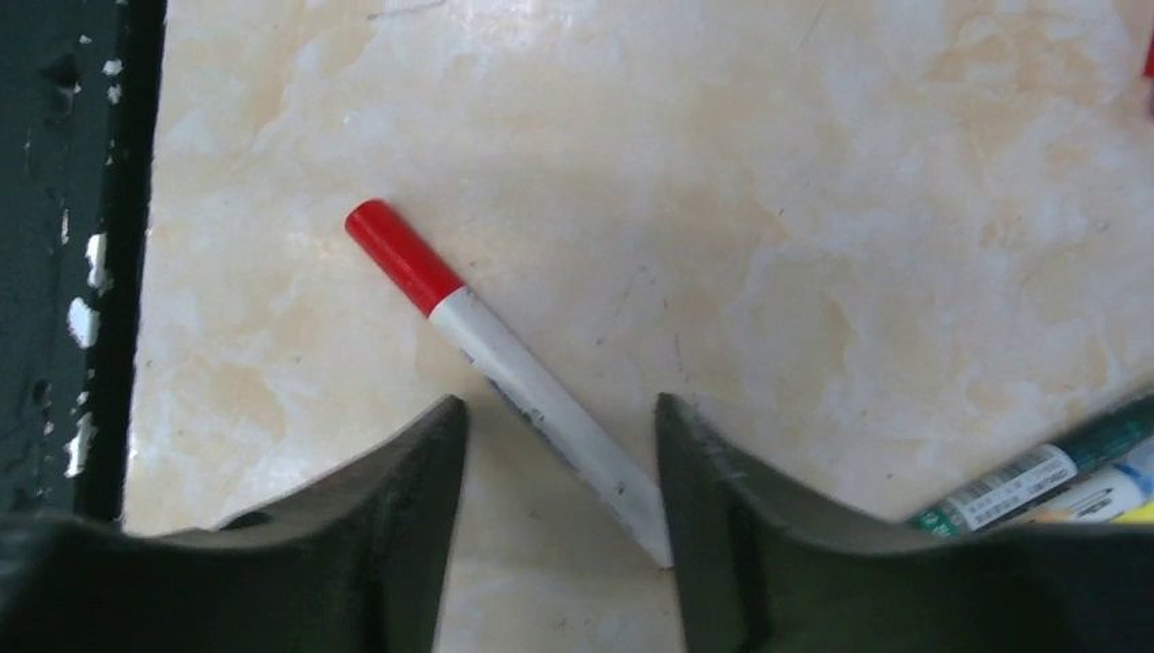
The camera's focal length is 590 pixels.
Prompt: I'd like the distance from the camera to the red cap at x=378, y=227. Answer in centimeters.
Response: 14.3 centimeters

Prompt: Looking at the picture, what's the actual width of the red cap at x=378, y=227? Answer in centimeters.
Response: 1.2 centimeters

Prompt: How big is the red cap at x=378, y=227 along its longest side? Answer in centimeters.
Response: 3.1 centimeters

